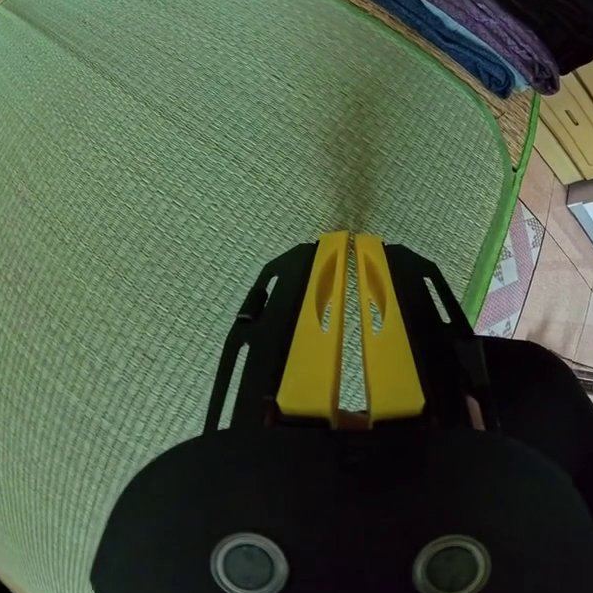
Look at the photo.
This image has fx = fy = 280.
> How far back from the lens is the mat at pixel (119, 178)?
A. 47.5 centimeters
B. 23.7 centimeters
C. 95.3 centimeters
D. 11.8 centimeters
B. 23.7 centimeters
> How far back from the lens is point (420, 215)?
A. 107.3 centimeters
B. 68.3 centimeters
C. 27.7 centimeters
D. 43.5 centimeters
C. 27.7 centimeters
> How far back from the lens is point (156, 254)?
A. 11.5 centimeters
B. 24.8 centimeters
B. 24.8 centimeters
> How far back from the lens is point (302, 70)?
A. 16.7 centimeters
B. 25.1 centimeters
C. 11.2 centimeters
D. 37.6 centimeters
B. 25.1 centimeters
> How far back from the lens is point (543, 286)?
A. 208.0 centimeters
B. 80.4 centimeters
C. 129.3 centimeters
C. 129.3 centimeters
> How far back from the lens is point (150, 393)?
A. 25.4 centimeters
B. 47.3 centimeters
A. 25.4 centimeters
